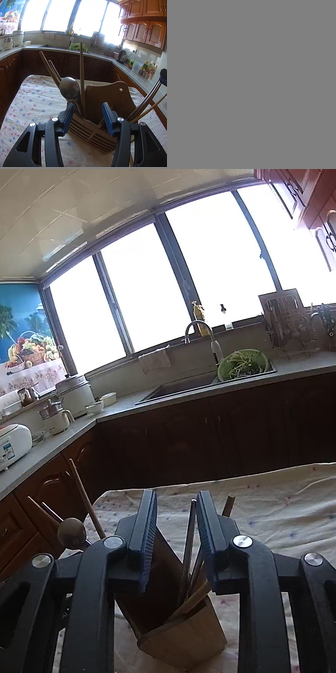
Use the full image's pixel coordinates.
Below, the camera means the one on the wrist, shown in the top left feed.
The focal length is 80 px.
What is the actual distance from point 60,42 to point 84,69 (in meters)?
0.768

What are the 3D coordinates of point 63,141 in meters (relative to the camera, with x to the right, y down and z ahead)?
(-0.057, 0.161, 0.171)

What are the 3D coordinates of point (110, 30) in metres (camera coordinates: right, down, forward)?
(0.616, -1.257, 1.485)

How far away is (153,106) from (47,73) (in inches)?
49.11

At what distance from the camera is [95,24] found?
140.1 cm

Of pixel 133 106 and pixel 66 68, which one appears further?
pixel 66 68

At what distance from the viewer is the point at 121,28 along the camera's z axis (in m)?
1.257

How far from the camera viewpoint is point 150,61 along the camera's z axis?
888 mm

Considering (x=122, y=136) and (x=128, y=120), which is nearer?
(x=122, y=136)

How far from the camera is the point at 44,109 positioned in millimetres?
246

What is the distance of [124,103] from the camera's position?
0.486 ft

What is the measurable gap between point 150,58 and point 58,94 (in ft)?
4.497

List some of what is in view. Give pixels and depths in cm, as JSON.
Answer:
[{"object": "wooden utensil holder", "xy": [97, 100], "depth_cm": 17.6}, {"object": "metal spoon", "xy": [69, 88], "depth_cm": 11.0}]

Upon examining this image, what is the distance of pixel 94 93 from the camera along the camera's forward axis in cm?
17.8

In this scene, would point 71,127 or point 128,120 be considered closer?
point 128,120

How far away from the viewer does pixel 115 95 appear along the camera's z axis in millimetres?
154

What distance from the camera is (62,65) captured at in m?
1.094

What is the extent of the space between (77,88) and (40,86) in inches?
11.98
